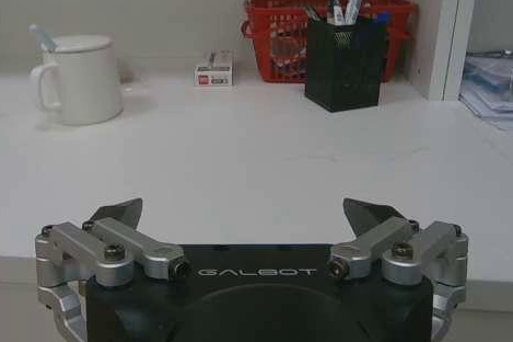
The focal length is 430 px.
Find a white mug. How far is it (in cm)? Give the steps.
Position in the image: (81, 77)
Opposite edges: (30, 76), (119, 76)
Span in pixels = 119 - 30 = 89 px
Actual span ~ 10.4 cm
Depth = focal length * actual span / span in pixels = 430 * 10.4 / 89 = 50.2 cm
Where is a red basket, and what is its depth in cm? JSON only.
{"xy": [277, 31], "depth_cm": 61.3}
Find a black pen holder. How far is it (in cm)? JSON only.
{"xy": [344, 60], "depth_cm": 52.3}
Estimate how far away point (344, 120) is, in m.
0.51
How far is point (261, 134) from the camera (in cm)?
48.2
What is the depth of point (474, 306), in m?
0.27
